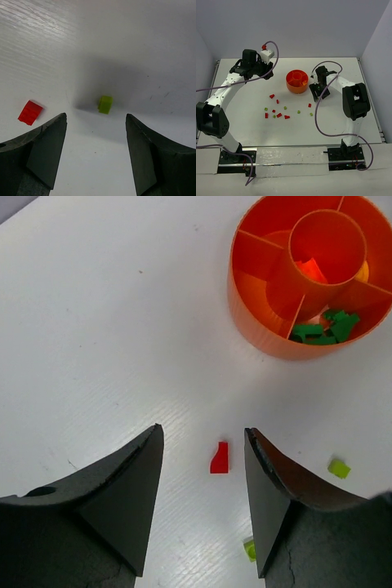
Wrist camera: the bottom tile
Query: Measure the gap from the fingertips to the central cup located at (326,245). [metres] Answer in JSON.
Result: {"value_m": 0.230}
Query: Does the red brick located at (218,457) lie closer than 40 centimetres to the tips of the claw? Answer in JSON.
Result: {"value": true}
